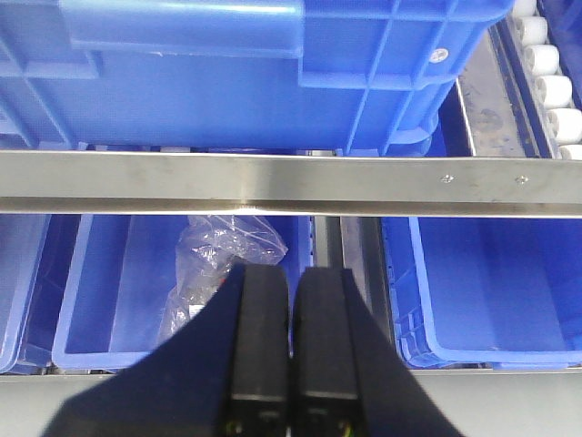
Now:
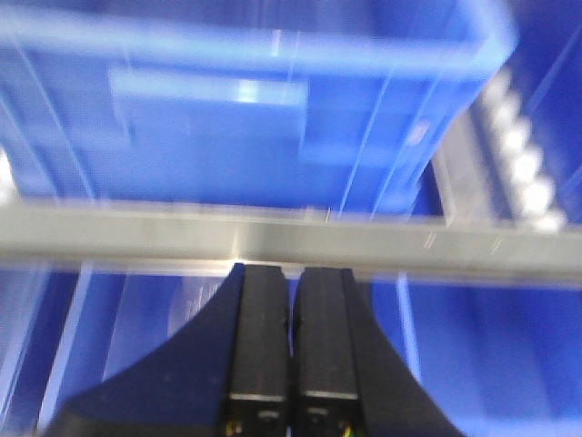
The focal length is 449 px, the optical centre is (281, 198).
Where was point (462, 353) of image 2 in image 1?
[474, 282]
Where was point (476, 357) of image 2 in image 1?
[489, 285]
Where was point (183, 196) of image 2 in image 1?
[167, 136]
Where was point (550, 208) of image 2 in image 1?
out of view
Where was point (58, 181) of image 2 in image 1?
[22, 123]
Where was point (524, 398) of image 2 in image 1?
[536, 325]
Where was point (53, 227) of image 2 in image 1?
[27, 174]
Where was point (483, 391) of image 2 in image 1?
[494, 319]
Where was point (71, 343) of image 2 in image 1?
[77, 285]
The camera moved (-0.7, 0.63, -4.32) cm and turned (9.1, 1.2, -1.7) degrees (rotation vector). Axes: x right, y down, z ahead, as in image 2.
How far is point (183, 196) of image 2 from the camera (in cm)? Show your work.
Match in image 1: (167, 136)
Lens distortion: small
Corrected for the turn = (167, 136) rotated by (-9.1, -1.2, 1.7) degrees = (159, 204)
Shift in x = 159 − 183 = -24 px
Pixels from centre = 159 − 281 = -122 px
Depth = (focal length × move right − pixels from centre × move ahead) / shift = (449 × (-0.7) − (-122) × (-4.32)) / (-24) = (-314.3 − 527.04) / (-24) = -841.34 / (-24) = 35.1 cm
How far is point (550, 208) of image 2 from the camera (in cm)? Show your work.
Match in image 1: out of view, so can't triangulate
Depth by eye ≈ 40.9 cm
